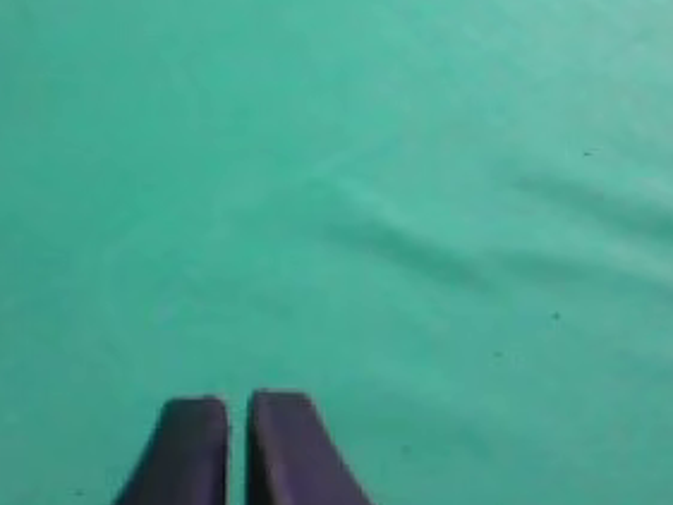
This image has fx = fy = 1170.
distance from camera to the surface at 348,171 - 444 mm
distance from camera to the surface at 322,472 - 101 mm
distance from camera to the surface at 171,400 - 383 mm
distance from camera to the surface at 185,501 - 94 mm
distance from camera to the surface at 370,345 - 392 mm
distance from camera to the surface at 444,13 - 502 mm
